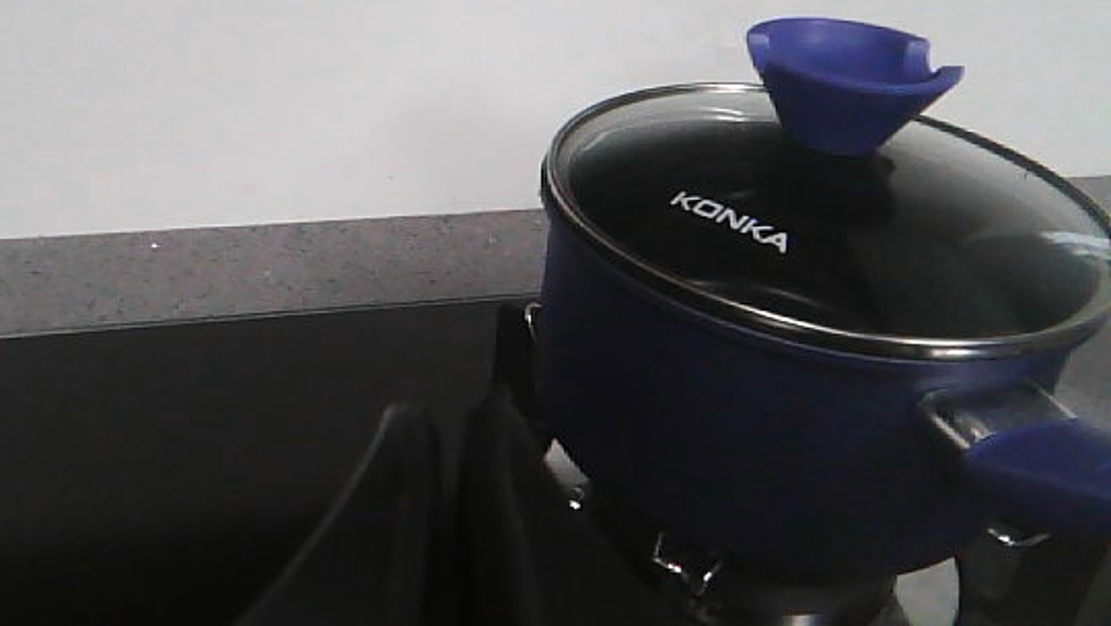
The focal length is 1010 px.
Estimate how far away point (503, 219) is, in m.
0.588
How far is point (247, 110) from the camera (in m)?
0.541
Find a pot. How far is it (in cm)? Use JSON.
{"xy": [819, 301], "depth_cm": 25.3}
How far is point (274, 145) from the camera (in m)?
0.553
